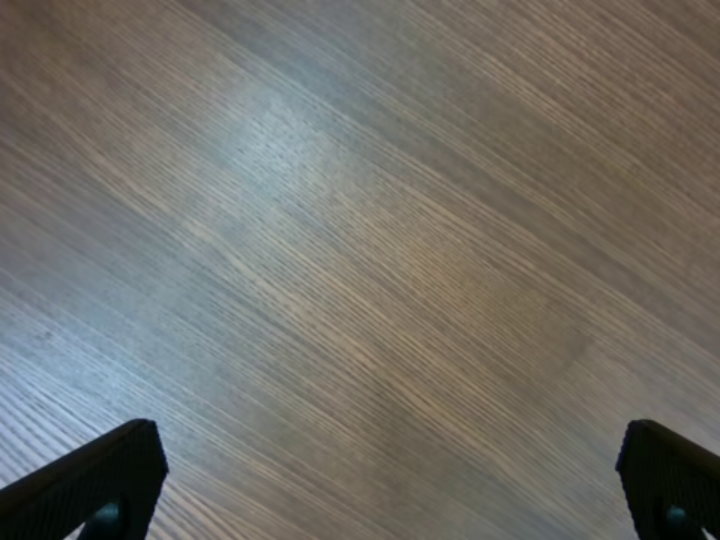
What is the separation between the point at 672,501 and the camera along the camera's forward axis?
75 mm

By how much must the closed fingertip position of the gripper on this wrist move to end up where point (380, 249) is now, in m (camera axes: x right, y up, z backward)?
(0.006, 0.046, -0.188)

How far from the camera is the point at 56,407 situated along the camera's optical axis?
30.1cm

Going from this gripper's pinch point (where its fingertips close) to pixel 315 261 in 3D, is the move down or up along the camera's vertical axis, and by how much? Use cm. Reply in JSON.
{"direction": "up", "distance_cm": 3.9}

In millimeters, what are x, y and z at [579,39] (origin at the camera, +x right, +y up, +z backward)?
(125, 131, -267)

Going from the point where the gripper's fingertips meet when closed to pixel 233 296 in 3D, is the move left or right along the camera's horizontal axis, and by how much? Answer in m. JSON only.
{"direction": "left", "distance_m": 0.079}

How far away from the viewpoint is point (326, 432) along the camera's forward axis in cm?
29.2

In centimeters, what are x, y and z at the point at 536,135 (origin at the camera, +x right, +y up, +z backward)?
(10.1, 7.7, -27.3)

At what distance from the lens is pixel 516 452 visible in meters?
0.286

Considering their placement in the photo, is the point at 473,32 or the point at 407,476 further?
the point at 407,476

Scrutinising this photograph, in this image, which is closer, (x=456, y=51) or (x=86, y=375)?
(x=456, y=51)

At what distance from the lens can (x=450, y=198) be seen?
278mm

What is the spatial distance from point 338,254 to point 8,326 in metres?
0.198

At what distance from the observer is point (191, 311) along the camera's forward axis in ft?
0.956

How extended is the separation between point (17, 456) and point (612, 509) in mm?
362

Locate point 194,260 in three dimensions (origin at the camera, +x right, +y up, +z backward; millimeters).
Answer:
(-95, 6, -289)

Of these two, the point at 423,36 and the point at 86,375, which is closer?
the point at 423,36

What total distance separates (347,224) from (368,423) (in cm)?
11.9

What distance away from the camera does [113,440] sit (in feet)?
0.276

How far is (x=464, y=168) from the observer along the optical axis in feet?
0.907

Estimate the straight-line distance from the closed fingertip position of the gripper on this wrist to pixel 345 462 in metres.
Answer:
0.215

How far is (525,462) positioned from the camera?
11.28 inches

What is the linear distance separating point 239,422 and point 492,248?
182mm

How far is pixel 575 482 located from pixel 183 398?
0.791 feet

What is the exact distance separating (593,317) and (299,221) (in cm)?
18.1
